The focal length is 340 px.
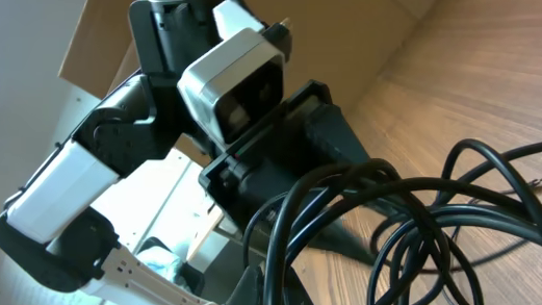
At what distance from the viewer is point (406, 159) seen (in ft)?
1.938

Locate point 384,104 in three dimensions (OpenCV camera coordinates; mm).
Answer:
(261, -110, 775)

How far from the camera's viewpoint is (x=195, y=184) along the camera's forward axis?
262.8cm

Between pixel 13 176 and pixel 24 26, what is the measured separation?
1102 mm

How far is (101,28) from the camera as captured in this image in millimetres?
863

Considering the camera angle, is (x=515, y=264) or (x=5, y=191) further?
(x=5, y=191)

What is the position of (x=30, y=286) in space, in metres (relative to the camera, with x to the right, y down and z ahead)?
(-2.107, 1.177, 2.916)

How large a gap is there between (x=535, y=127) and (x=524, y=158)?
0.043 m

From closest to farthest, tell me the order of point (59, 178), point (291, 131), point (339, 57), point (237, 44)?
point (237, 44)
point (291, 131)
point (59, 178)
point (339, 57)

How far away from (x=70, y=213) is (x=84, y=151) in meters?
0.100

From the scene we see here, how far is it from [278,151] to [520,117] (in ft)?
1.294

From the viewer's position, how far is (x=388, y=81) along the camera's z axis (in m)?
0.824

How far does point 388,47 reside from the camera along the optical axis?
88.3 cm

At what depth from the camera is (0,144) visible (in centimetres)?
238.0

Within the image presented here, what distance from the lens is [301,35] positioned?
0.869 metres

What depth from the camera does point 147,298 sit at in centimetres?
44.3

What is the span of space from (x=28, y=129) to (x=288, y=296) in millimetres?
2850

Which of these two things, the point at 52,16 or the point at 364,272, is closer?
the point at 364,272

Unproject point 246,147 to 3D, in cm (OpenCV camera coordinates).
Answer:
(-1.4, -0.3, 19.1)

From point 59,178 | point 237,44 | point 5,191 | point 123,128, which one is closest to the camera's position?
point 237,44

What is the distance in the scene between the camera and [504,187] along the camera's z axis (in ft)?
1.281

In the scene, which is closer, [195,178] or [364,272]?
[364,272]

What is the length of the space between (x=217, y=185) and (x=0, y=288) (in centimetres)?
376.2
